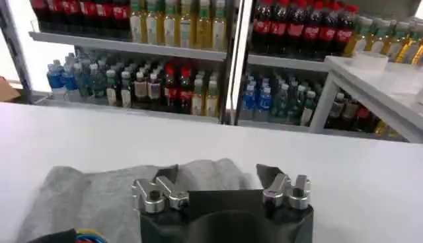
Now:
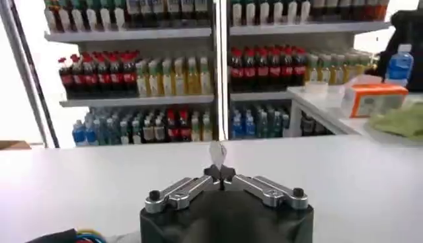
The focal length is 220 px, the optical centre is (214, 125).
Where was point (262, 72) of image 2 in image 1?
[293, 31]
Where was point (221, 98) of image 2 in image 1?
[235, 57]
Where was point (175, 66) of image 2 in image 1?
[182, 5]
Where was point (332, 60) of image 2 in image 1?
[390, 28]
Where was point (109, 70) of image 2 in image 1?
[95, 0]
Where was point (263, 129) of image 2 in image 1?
[280, 105]
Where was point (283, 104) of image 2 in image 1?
[309, 76]
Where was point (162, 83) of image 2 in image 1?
[162, 27]
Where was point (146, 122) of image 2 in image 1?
[139, 75]
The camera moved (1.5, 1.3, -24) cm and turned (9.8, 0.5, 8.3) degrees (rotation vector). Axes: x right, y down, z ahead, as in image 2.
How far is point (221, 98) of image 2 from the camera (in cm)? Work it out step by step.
In image 1: (235, 57)
Lens distortion: small
With the camera's turn undone = (235, 57) rotated by (-9.8, -0.5, -8.3) degrees = (225, 94)
Parallax in x = 225 - 221 = 4 px, too small to triangulate
Depth ≈ 115.4 cm
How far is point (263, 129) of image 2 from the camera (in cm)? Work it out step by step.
In image 1: (280, 105)
Lens distortion: small
With the camera's turn undone = (280, 105) rotated by (-9.8, -0.5, -8.3) degrees = (277, 133)
Parallax in x = 277 - 263 = 14 px
Pixels from centre = 277 - 214 = 63 px
Depth = (focal length · move right - pixels from centre · move ahead) / parallax = (220 · 1.5 - 63 · (-24)) / 14 = (330 - (-1512)) / 14 = 1842 / 14 = 131.6 cm
